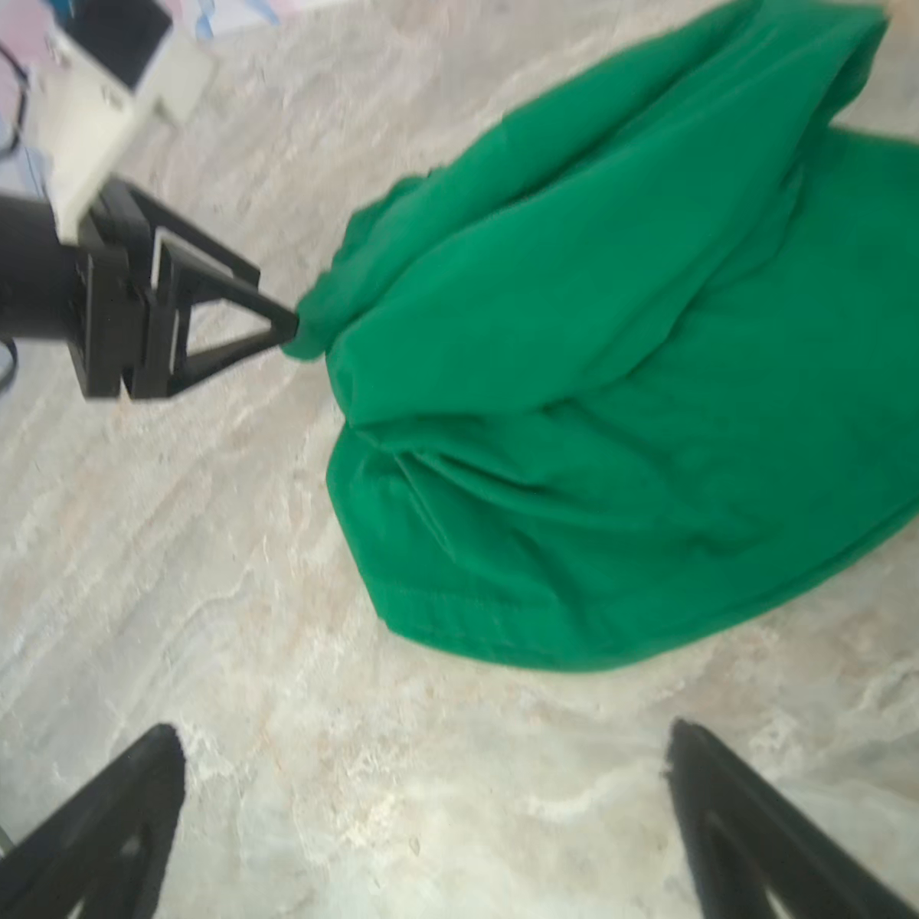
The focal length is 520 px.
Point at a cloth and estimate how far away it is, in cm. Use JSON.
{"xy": [688, 330], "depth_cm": 25.8}
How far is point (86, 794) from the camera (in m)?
0.075
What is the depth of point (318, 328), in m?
0.317
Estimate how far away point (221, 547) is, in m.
0.369
